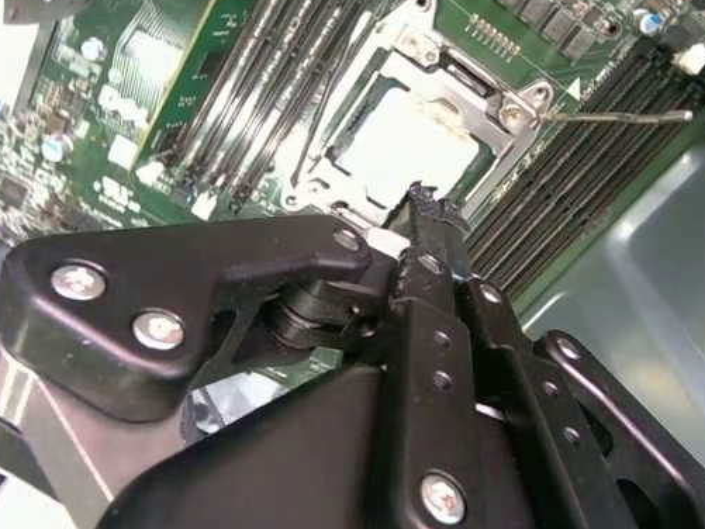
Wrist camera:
[request] Distance of pixel 7,156 from the lens? (in m) Round it.
[reply] 0.24
[request] Distance of the cover at 380,48 from the lens? (in m) Round it.
[reply] 0.20
[request] Distance of pixel 629,476 from the lens? (in m) Round it.
[reply] 0.10
[request] Distance of the thin metal locking lever at 621,117 from the lens? (in m) Round it.
[reply] 0.20
